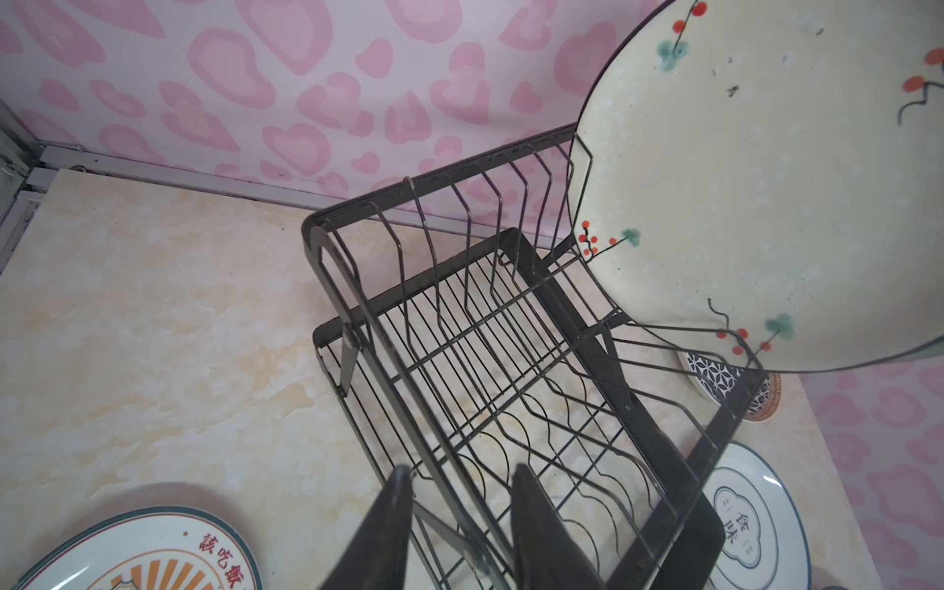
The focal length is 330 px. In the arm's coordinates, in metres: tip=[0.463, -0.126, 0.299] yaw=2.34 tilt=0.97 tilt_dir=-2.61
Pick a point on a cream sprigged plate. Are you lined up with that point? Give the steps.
Cream sprigged plate: pixel (765, 178)
Spot straight below the gripper: (369, 472)
Error right in the image ≈ 0.158 m
Error up in the image ≈ 0.131 m
Image right, in the arm's axes = (cos(yaw), sin(yaw)) = (cos(2.34), sin(2.34)) = (-0.696, 0.718)
Image up, in the arm's axes = (-sin(yaw), cos(yaw)) = (-0.718, -0.696)
Move = error right * image right + error up * image up = 0.158 * (-0.696, 0.718) + 0.131 * (-0.718, -0.696) = (-0.204, 0.022) m
New position = tip + move = (0.463, -0.126) + (-0.204, 0.022) = (0.259, -0.104) m
Distance to move = sqrt((-0.204)^2 + 0.022^2) = 0.205 m
Lined up (within 0.02 m)? 0.205 >= 0.02, so no
